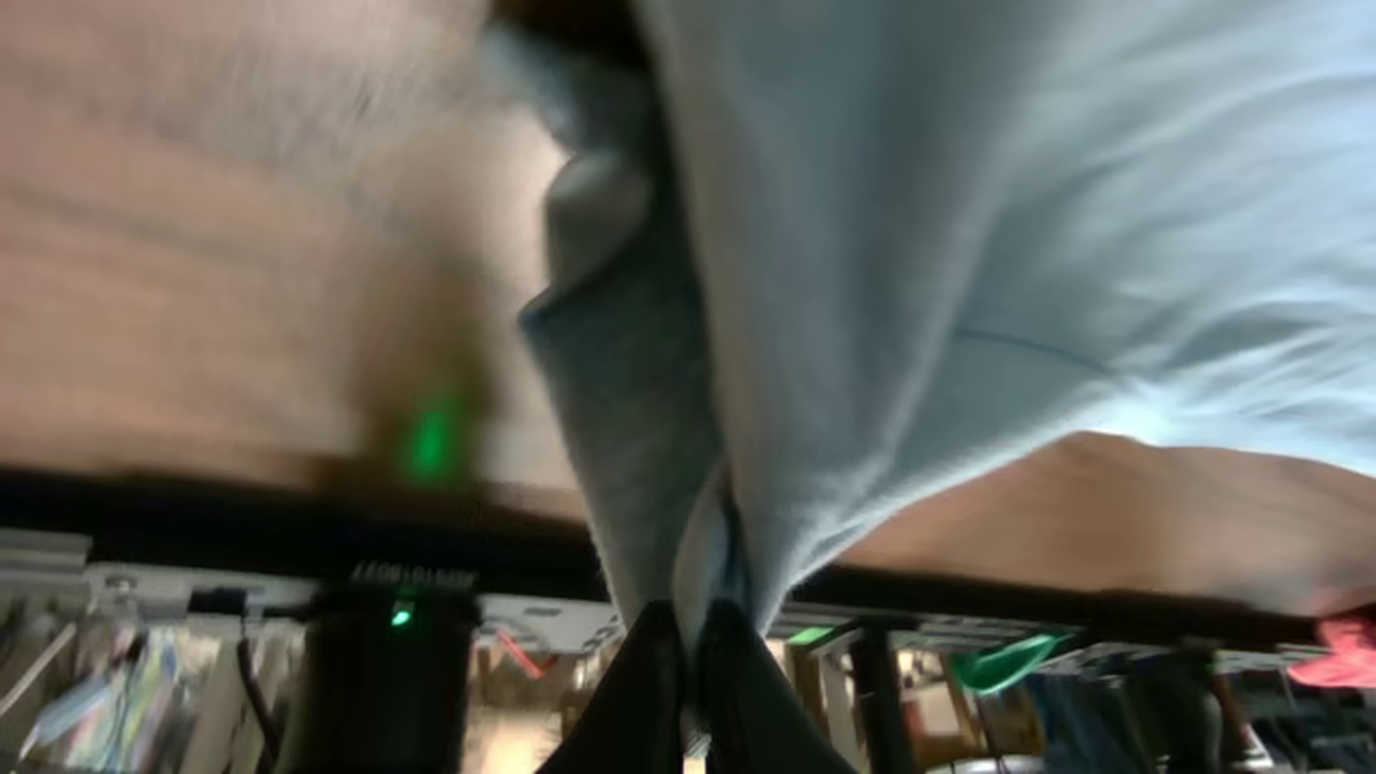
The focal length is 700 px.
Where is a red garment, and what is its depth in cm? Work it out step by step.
Location: (1344, 669)
Endpoints: (1331, 620), (1331, 686)
Apparent size = 686 - 620 = 66 px
Physical size ≈ 5.2 cm
Depth = focal length * physical size / apparent size = 700 * 5.2 / 66 = 55.2 cm
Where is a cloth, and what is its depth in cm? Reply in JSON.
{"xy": [1063, 248], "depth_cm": 18.4}
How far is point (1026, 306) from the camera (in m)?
0.198
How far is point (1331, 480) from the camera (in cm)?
32.3
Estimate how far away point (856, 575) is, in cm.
36.7
